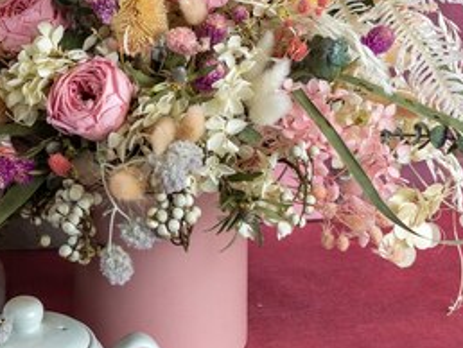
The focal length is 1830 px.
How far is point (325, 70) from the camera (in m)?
1.258
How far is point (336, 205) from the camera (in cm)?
130.5
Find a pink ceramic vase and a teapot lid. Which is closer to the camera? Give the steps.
Pink ceramic vase: pixel (174, 298), depth ≈ 135.5 cm
Teapot lid: pixel (26, 339), depth ≈ 119.7 cm
Comparison: 119.7 < 135.5
Closer to the camera: teapot lid
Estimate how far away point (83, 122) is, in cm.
122.2
